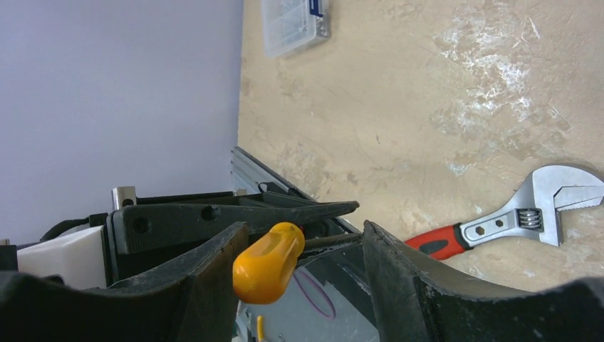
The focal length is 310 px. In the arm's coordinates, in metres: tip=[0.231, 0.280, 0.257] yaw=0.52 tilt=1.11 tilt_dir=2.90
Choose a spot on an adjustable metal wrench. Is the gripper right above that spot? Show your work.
Adjustable metal wrench: at (560, 188)
Going straight down, the gripper lands at: (516, 181)
Offset right in the picture ≈ 0.038 m
Offset up in the picture ≈ 0.001 m
Picture right, in the arm's axes = (cos(yaw), sin(yaw)) = (cos(0.52), sin(0.52)) = (0.868, 0.497)
Picture up, in the arm's axes = (-sin(yaw), cos(yaw)) = (-0.497, 0.868)
Move = offset right * picture right + offset up * picture up = 0.038 * (0.868, 0.497) + 0.001 * (-0.497, 0.868) = (0.032, 0.020) m
Goal = tip + move = (0.231, 0.280) + (0.032, 0.020) = (0.263, 0.300) m
Length of the move = sqrt(0.032^2 + 0.020^2) = 0.038 m
Lined up (within 0.02 m)? 0.038 >= 0.02, so no
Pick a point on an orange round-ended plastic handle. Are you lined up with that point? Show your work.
Orange round-ended plastic handle: at (265, 263)
Going straight down, the gripper lands at: (516, 181)
Offset right in the picture ≈ 0.031 m (measured in the arm's xy plane; from this camera angle, the point appears left of the landing spot)
Offset up in the picture ≈ 0.004 m
Picture right, in the arm's axes = (cos(yaw), sin(yaw)) = (cos(0.52), sin(0.52)) = (0.868, 0.497)
Picture up, in the arm's axes = (-sin(yaw), cos(yaw)) = (-0.497, 0.868)
Move = offset right * picture right + offset up * picture up = 0.031 * (0.868, 0.497) + 0.004 * (-0.497, 0.868) = (0.025, 0.019) m
Goal = tip + move = (0.231, 0.280) + (0.025, 0.019) = (0.256, 0.299) m
Length of the move = sqrt(0.025^2 + 0.019^2) = 0.031 m
Lined up (within 0.02 m)? 0.031 >= 0.02, so no
